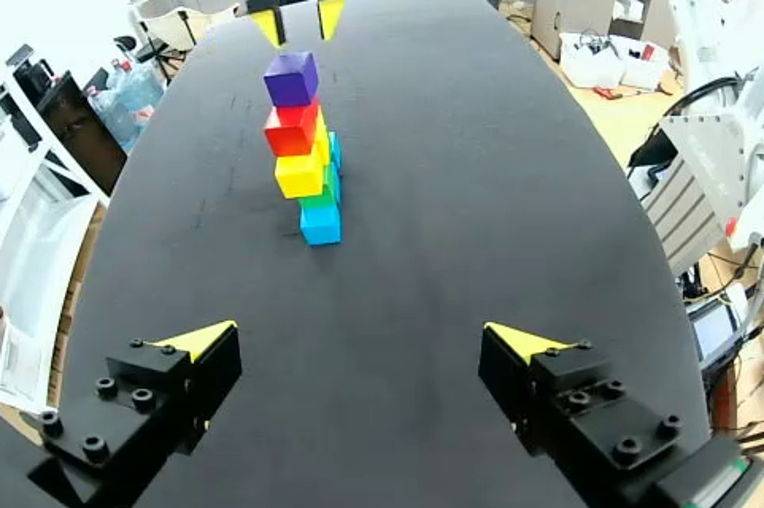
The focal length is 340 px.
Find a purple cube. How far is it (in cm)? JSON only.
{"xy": [291, 75], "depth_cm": 22.5}
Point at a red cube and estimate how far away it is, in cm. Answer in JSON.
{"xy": [288, 126], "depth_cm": 23.6}
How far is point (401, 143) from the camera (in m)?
0.375
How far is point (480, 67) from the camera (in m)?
0.451
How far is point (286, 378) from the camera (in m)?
0.241
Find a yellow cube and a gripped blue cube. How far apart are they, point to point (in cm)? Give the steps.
Yellow cube: pixel (299, 173), depth ≈ 25.0 cm
Gripped blue cube: pixel (320, 221), depth ≈ 28.8 cm
Gap in the image plane ≈ 3.9 cm
Depth gap = 28.8 − 25.0 = 3.8 cm
Straight-line distance = √(gap in the image plane² + depth gap²) = √(3.9² + 3.8²) = 5.4 cm
